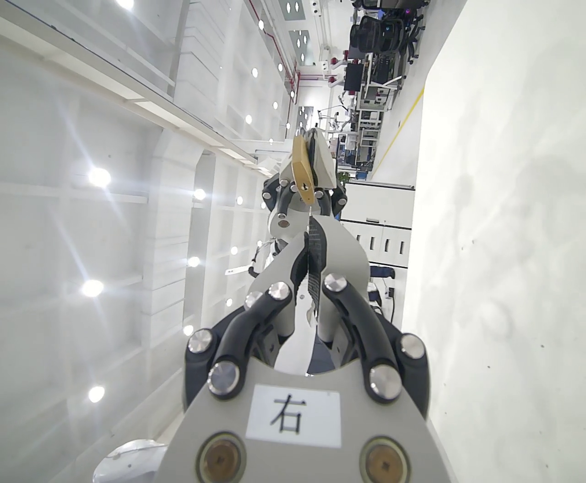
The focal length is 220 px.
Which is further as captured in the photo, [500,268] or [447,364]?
[447,364]

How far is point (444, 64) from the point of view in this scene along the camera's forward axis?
35.0 cm

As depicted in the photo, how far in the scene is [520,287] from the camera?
0.17 meters

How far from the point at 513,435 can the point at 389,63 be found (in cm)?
568.4

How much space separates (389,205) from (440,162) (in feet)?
6.18

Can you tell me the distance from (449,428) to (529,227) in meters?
0.26

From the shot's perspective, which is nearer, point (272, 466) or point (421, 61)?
point (272, 466)

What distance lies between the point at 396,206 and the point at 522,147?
2.07 m

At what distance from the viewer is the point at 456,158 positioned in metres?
0.30

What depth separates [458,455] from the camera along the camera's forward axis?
213mm

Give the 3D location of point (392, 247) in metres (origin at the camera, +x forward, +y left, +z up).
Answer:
(2.063, -0.914, -0.160)

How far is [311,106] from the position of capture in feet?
19.63

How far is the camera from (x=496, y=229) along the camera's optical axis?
20.7 centimetres

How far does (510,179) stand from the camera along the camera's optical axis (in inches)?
7.58

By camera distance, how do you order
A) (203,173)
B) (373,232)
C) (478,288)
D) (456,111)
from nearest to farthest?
1. (478,288)
2. (456,111)
3. (373,232)
4. (203,173)

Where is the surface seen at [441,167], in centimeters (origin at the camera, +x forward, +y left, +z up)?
(34.6, -23.3, 10.1)

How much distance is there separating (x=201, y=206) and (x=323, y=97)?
441.0 centimetres

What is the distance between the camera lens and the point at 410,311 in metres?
0.43

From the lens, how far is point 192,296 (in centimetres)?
418.9

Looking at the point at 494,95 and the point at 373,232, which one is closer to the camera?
the point at 494,95

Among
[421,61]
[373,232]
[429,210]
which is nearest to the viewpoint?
[429,210]

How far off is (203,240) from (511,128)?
4.46 m

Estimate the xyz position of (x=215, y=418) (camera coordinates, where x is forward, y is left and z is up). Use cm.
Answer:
(5.4, 2.1, -5.0)
